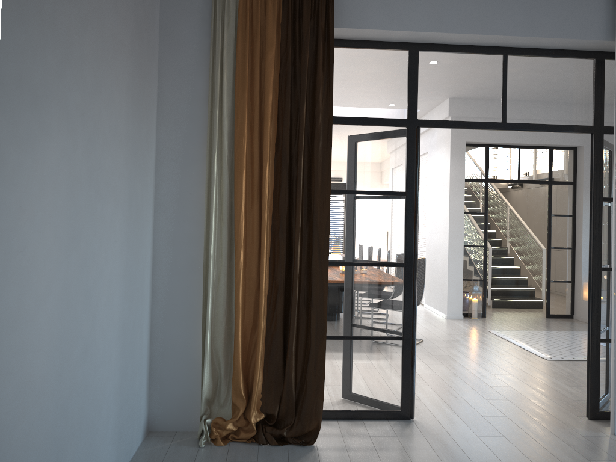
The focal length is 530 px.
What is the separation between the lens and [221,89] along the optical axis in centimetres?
350

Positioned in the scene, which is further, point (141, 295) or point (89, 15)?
point (141, 295)

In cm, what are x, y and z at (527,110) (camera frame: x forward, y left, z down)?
(390, -161, -77)

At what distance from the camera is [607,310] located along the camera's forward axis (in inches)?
154

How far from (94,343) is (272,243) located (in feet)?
4.47

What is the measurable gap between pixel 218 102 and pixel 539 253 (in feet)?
25.9

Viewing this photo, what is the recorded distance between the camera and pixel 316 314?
3.36 m

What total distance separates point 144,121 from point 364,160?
1.53 meters

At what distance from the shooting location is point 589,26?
370 centimetres

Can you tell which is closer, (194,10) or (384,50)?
(194,10)

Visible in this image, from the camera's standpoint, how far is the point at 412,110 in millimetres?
3831

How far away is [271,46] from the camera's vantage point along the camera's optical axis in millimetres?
3479

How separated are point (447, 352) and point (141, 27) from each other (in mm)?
4570

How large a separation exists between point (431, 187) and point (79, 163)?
753 cm

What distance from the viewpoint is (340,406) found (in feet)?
12.4

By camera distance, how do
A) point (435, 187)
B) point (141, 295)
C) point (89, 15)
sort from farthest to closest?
1. point (435, 187)
2. point (141, 295)
3. point (89, 15)

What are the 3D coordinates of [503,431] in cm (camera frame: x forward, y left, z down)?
(362, -133, 146)

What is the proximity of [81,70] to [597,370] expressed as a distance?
12.8 feet

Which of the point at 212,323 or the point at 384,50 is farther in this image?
the point at 384,50

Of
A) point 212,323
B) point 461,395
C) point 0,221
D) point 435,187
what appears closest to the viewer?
point 0,221

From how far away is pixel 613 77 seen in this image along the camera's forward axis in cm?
394

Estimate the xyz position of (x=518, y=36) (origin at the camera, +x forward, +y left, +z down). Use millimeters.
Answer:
(3673, -1452, -1244)

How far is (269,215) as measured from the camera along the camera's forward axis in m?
3.47
